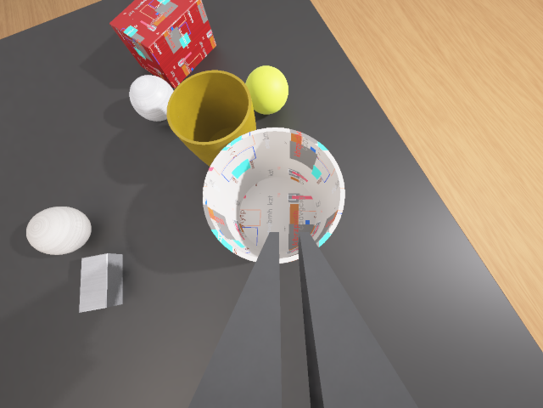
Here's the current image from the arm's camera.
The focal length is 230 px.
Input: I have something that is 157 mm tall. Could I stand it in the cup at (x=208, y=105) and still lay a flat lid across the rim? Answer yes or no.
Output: no
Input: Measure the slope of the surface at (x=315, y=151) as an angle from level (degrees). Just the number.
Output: 89
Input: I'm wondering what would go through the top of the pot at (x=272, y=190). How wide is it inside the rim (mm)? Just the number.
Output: 116
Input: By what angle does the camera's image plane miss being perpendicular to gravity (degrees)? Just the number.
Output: 16
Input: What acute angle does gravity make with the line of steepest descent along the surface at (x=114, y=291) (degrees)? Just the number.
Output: 0
